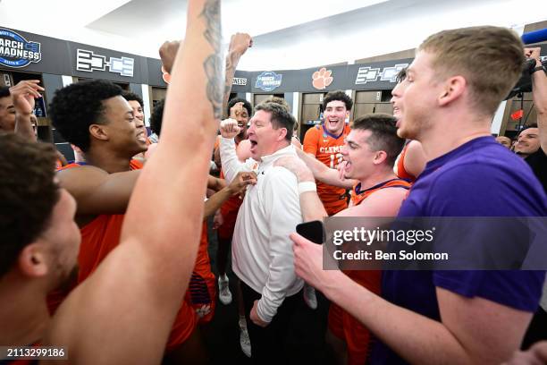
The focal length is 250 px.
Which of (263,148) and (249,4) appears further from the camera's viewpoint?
(249,4)

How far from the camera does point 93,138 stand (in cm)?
128

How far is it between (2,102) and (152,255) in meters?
3.22

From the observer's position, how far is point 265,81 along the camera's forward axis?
876 cm

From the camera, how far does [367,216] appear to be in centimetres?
114

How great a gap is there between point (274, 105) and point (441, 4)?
517 cm

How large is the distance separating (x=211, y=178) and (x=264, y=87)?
754 cm

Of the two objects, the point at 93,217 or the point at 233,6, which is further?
the point at 233,6

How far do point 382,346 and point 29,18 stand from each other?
808 cm

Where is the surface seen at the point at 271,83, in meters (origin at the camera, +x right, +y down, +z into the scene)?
(-0.08, -3.41, 8.63)

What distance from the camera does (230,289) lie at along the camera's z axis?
283cm

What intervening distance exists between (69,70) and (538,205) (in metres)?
7.48

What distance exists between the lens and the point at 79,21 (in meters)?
5.87

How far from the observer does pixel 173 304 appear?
1.78 feet

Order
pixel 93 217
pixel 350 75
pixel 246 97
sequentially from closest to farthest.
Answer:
pixel 93 217 → pixel 350 75 → pixel 246 97

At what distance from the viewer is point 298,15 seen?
5375 millimetres

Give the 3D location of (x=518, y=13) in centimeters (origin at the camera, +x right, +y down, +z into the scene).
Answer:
(481, -331, 491)

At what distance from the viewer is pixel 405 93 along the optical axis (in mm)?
926

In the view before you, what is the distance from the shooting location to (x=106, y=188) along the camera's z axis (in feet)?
3.42

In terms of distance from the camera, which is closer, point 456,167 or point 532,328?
point 456,167

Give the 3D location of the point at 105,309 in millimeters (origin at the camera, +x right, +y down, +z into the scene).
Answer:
(-325, 245, 485)

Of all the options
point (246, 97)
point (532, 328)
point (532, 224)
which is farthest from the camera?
point (246, 97)

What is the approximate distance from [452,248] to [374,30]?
7326 mm
